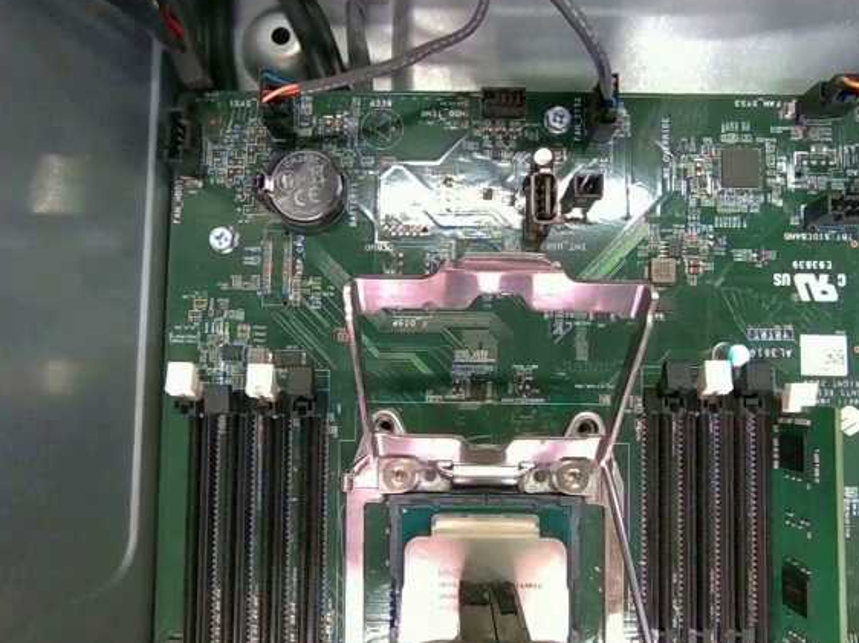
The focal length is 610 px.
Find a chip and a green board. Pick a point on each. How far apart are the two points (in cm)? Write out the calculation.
Chip: at (739, 162), depth ≈ 17.1 cm
Green board: at (433, 171), depth ≈ 17.2 cm
Offset in the image plane ≈ 8.7 cm
Depth offset = 17.2 - 17.1 = 0.1 cm
Total distance = √(offset in the image plane² + depth offset²) = √(8.7² + 0.1²) = 8.7 cm
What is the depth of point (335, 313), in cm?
17.0
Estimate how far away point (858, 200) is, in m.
0.16
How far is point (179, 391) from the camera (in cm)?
15.3
